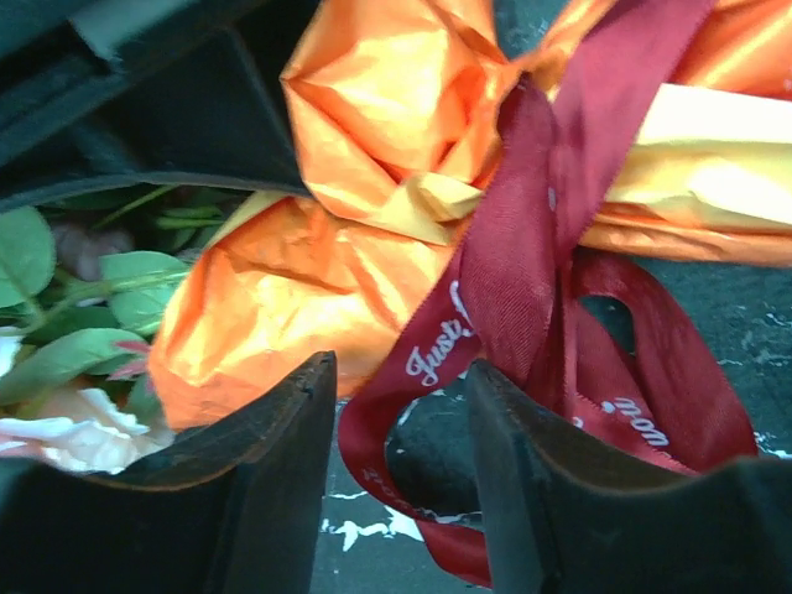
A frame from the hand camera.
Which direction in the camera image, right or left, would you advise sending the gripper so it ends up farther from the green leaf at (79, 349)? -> Right
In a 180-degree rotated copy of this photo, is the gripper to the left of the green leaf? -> Yes
